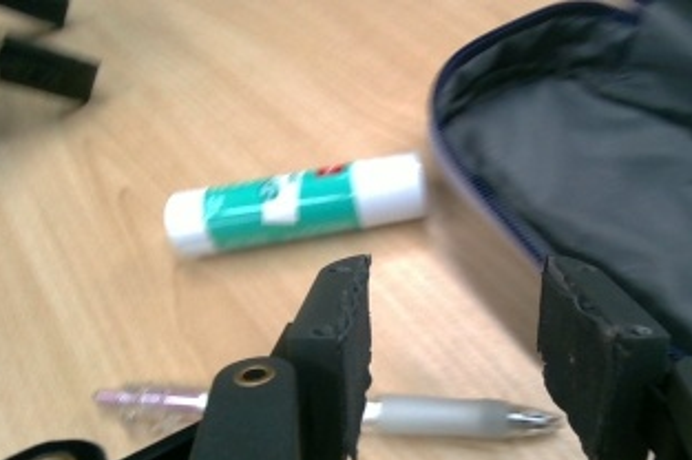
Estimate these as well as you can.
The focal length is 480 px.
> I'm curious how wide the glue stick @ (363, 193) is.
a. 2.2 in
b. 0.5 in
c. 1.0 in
c
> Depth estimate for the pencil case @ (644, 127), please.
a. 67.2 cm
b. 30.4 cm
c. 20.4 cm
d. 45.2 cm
c
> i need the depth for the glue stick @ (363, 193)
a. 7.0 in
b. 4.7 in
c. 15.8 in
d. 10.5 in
a
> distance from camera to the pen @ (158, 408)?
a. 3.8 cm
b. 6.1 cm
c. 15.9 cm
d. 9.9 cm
c
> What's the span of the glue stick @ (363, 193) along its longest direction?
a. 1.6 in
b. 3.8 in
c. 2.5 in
b
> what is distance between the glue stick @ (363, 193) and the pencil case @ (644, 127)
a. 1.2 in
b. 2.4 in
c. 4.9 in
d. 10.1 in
c
